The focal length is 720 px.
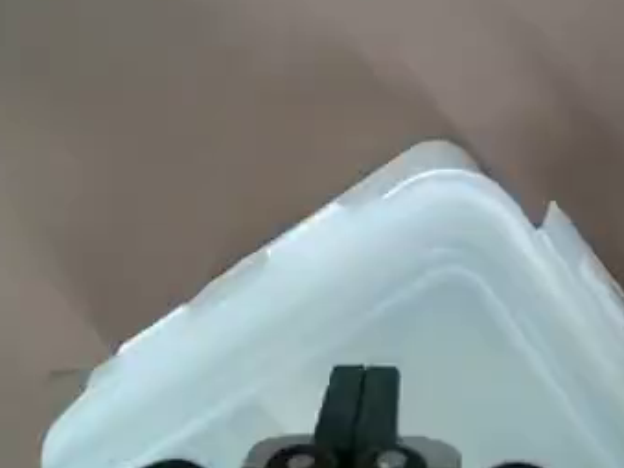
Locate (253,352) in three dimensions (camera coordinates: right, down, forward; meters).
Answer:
(-0.013, 0.027, 0.173)

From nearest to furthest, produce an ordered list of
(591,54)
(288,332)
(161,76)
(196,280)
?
1. (288,332)
2. (591,54)
3. (161,76)
4. (196,280)

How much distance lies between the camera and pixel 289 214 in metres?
0.296

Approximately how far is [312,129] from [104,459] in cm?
14.7

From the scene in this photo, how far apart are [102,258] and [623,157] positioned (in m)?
0.218

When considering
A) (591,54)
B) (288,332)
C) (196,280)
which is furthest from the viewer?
(196,280)

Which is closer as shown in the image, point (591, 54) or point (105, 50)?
point (591, 54)

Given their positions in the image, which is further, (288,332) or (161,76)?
(161,76)

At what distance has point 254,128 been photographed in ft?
0.945

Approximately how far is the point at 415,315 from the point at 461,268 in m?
0.015

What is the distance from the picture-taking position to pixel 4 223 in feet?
1.041

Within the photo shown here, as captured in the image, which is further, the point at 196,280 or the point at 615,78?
the point at 196,280

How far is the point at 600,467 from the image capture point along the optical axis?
0.569 feet

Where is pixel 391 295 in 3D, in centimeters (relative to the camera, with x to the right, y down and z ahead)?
(1.8, 1.4, 16.4)

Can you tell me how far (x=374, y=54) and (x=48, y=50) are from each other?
0.129 meters

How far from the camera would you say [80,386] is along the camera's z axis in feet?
1.090

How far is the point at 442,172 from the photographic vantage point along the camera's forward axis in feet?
0.566

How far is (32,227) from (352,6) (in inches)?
6.40

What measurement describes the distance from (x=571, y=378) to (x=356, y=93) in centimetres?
14.9

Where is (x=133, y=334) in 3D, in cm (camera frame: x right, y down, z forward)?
(-7.5, 4.2, 32.2)

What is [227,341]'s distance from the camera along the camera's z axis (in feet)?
0.587

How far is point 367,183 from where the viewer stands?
0.280 meters

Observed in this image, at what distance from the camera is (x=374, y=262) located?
16.5cm
